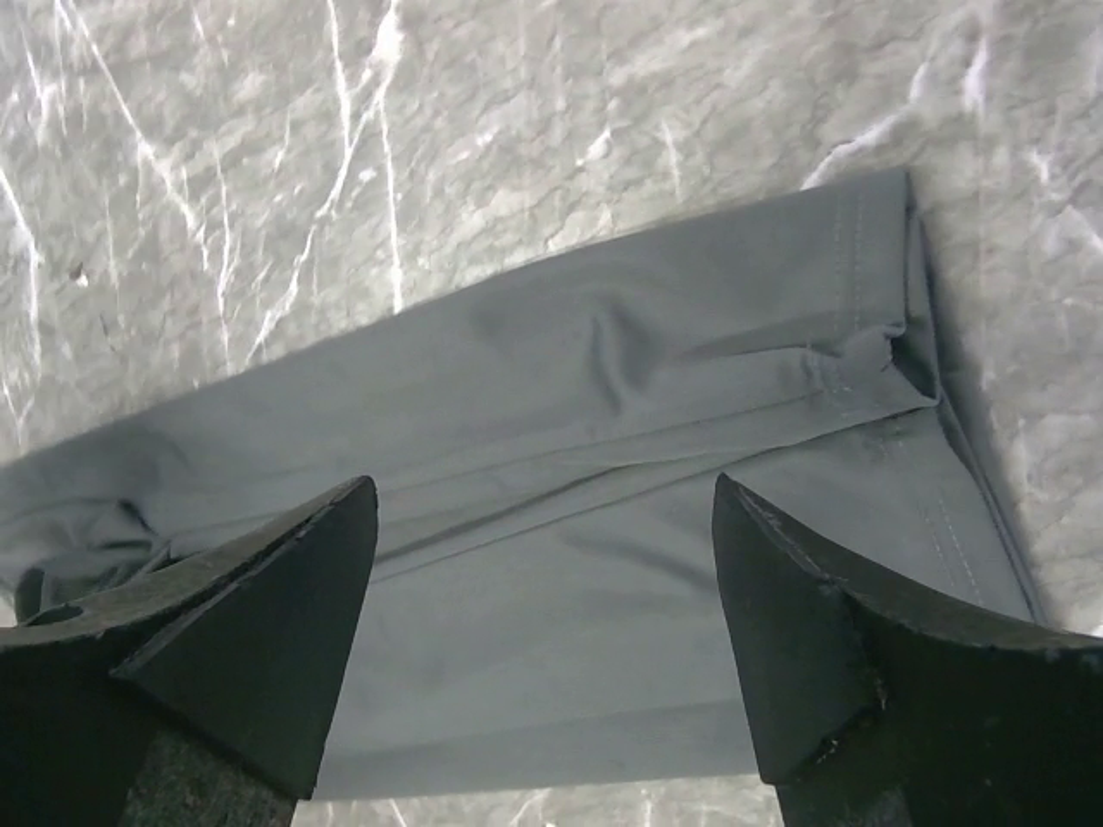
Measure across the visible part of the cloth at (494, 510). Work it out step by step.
Physical size ≈ 22.5 cm
Edges: (432, 304), (576, 781)
Apparent size = √((576 - 432)² + (781 - 304)²) = 498 px
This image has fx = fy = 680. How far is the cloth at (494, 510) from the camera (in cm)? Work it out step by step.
Distance = focal length × physical size / apparent size = 680 × 22.5 / 498 = 30.7 cm
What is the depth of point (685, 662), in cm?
27.8
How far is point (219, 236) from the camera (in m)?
0.330
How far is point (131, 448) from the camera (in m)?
0.384
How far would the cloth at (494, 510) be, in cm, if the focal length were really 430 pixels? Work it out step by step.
Distance = focal length × physical size / apparent size = 430 × 22.5 / 498 = 19.4 cm
